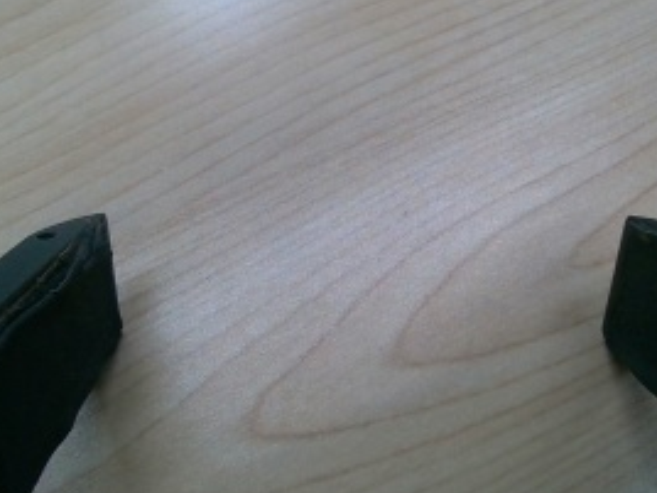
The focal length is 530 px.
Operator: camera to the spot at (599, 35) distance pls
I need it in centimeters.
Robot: It's about 12.9 cm away.
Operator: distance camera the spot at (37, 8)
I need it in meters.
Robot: Somewhere near 0.129 m.
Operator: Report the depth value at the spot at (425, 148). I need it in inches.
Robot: It's about 4.5 in away.
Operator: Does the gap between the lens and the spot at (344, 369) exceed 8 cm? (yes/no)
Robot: Yes.
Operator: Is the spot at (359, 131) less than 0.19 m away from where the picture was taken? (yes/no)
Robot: Yes.
